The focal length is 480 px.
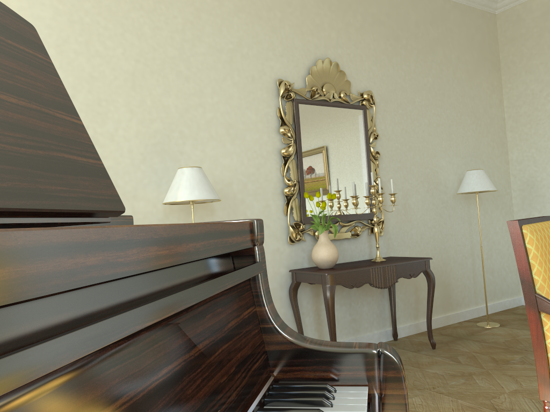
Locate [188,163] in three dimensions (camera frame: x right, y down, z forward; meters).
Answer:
(-0.63, -0.31, 3.46)

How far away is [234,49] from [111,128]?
1193 mm

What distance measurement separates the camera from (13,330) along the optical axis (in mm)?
358

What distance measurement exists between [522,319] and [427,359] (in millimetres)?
1734

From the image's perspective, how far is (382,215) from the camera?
4.42 meters

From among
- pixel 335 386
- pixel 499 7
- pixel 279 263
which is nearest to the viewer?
pixel 335 386

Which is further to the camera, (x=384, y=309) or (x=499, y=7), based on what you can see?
(x=499, y=7)

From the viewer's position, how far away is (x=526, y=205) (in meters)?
5.52

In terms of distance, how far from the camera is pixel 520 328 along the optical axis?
4.53 meters

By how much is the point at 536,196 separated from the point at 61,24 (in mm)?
5056

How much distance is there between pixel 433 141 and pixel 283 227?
2100mm

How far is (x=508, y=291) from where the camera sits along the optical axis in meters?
5.49

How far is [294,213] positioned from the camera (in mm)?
3889

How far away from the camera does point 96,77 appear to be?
124 inches

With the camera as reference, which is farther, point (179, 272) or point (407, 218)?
point (407, 218)

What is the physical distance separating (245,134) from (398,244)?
1894mm

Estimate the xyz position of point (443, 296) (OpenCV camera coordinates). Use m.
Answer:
(1.73, 0.93, 4.87)

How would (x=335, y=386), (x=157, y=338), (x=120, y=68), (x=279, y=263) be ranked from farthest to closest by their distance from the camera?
1. (x=279, y=263)
2. (x=120, y=68)
3. (x=335, y=386)
4. (x=157, y=338)

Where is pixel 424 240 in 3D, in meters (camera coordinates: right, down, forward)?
(1.50, 0.35, 4.77)

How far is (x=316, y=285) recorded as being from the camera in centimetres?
401

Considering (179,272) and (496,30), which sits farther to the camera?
(496,30)

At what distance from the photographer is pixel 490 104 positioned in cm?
555

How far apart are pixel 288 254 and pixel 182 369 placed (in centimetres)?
334
